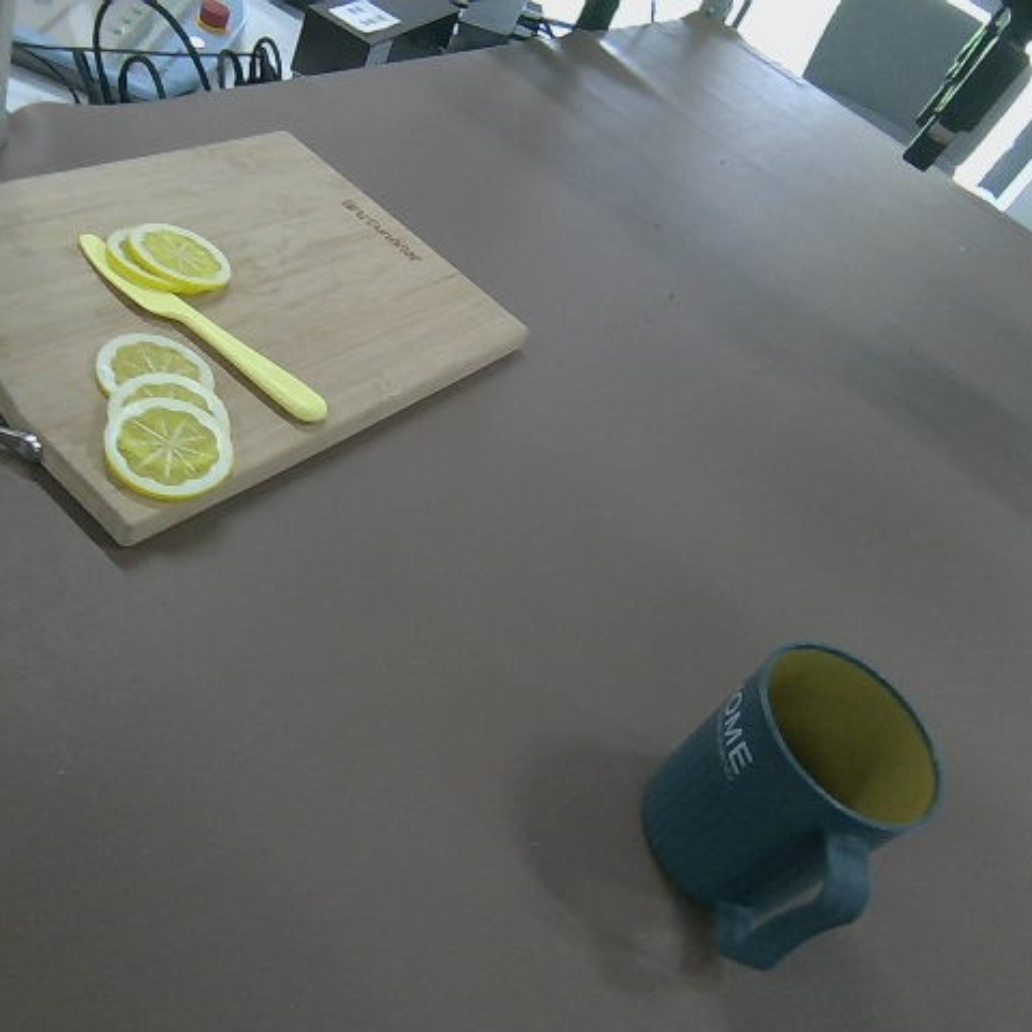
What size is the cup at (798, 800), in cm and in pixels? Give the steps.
Real size ≈ 11.9 cm
Opposite edges: (698, 901), (902, 697)
Size in pixels = sqrt((902 - 698)^2 + (901 - 697)^2) = 288 px
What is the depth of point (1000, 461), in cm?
81.9
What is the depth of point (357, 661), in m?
0.448
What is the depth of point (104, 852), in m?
0.351
